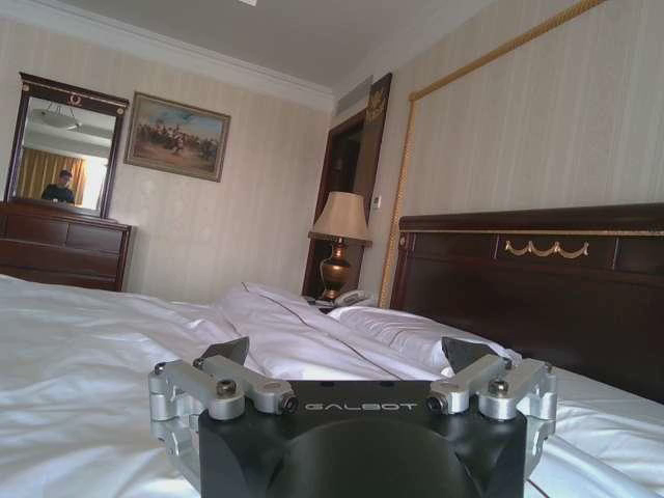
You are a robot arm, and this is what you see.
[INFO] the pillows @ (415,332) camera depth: 5.0 ft
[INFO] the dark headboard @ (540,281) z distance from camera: 4.7 ft
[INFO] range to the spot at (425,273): 6.9 ft
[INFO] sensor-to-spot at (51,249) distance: 9.3 ft
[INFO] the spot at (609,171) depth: 4.3 ft
